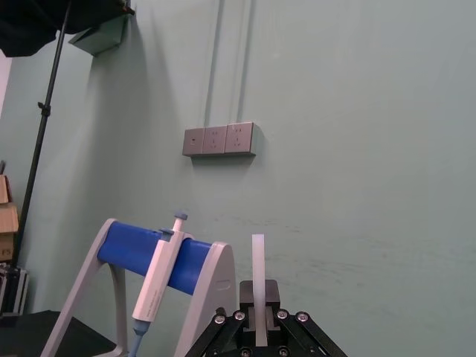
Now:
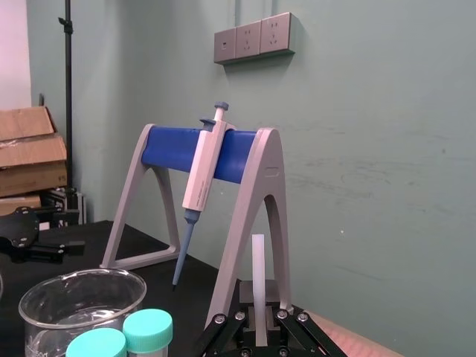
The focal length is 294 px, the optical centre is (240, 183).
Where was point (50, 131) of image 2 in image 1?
[5, 200]
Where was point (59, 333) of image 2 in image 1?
out of view
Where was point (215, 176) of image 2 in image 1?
[169, 284]
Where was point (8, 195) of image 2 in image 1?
out of view
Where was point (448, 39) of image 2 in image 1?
[380, 160]
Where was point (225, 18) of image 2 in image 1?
[196, 118]
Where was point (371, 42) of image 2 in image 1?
[320, 154]
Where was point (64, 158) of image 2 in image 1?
[14, 230]
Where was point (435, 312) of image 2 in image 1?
out of view
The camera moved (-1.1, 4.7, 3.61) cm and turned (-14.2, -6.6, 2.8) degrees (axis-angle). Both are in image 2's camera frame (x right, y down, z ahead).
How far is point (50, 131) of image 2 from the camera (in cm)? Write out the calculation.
Same point in image 1: (5, 200)
Lens distortion: small
With the camera's turn undone = (5, 200) rotated by (14.2, 6.6, -2.8) degrees = (53, 138)
Parallax in y = 138 - 131 = 7 px, too small to triangulate
Depth by eye: about 162.1 cm
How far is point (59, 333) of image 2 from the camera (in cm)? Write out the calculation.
Same point in image 1: out of view, so can't triangulate
Depth by eye: about 19.9 cm
